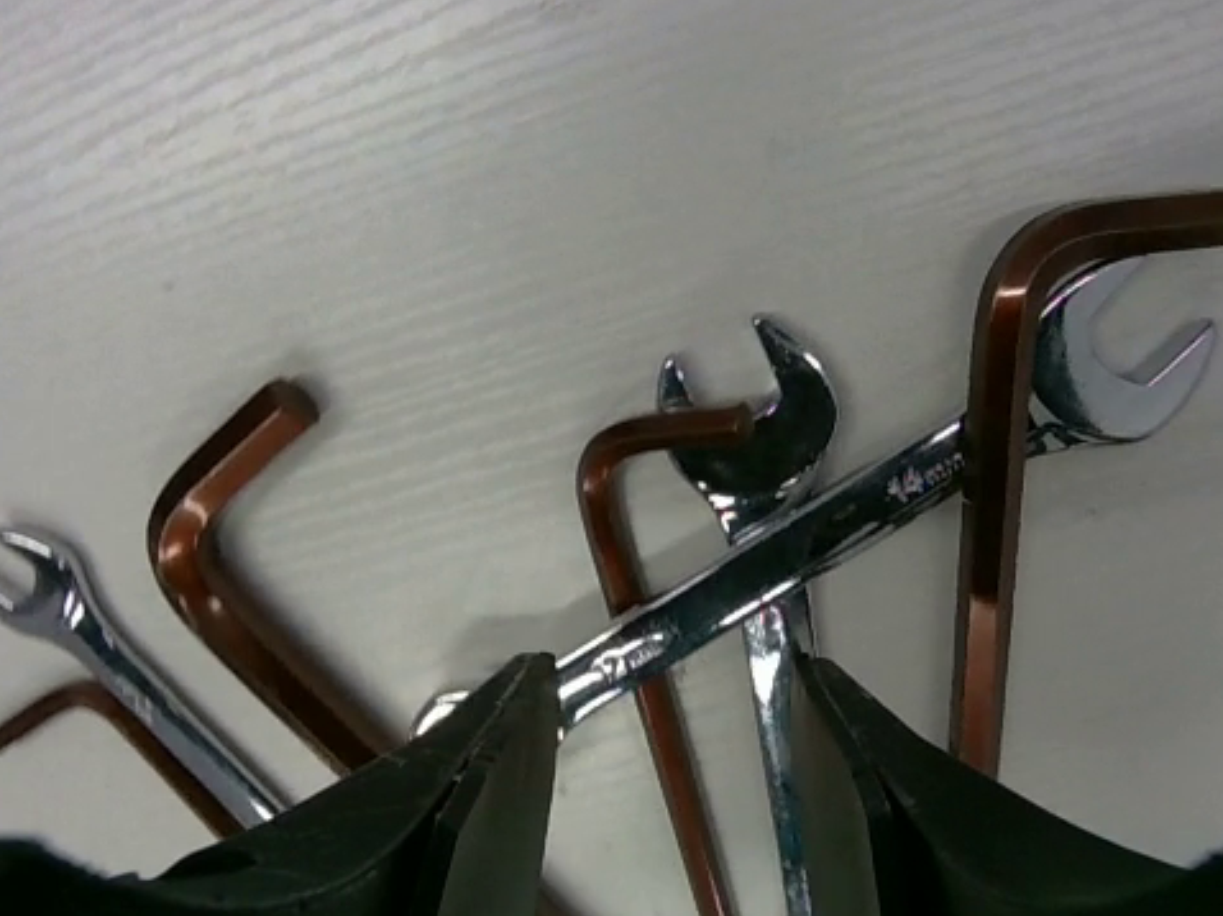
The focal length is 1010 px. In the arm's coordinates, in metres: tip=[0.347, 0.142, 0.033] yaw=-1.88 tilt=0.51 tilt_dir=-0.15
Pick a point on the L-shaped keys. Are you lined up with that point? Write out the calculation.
L-shaped keys: at (981, 620)
Going straight down, the gripper lands at: (684, 608)
Error right in the picture ≈ 0.049 m
Error up in the picture ≈ 0.000 m
Picture right, in the arm's axes = (cos(yaw), sin(yaw)) = (cos(-1.88), sin(-1.88)) = (-0.304, -0.953)
Picture up, in the arm's axes = (-sin(yaw), cos(yaw)) = (0.953, -0.304)
Move = error right * picture right + error up * picture up = 0.049 * (-0.304, -0.953) + 0.000 * (0.953, -0.304) = (-0.015, -0.047) m
Target = tip + move = (0.347, 0.142) + (-0.015, -0.047) = (0.332, 0.095) m
Length of the move = sqrt((-0.015)^2 + (-0.047)^2) = 0.049 m
Lined up (within 0.02 m)? 0.049 >= 0.02, so no
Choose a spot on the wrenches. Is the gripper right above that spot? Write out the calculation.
Wrenches: at (871, 513)
Going straight down, the gripper lands at: (684, 608)
Error right in the picture ≈ 0.030 m
Error up in the picture ≈ 0.018 m
Picture right, in the arm's axes = (cos(yaw), sin(yaw)) = (cos(-1.88), sin(-1.88)) = (-0.304, -0.953)
Picture up, in the arm's axes = (-sin(yaw), cos(yaw)) = (0.953, -0.304)
Move = error right * picture right + error up * picture up = 0.030 * (-0.304, -0.953) + 0.018 * (0.953, -0.304) = (0.008, -0.034) m
Target = tip + move = (0.347, 0.142) + (0.008, -0.034) = (0.355, 0.108) m
Length of the move = sqrt(0.008^2 + (-0.034)^2) = 0.035 m
Lined up (within 0.02 m)? 0.035 >= 0.02, so no
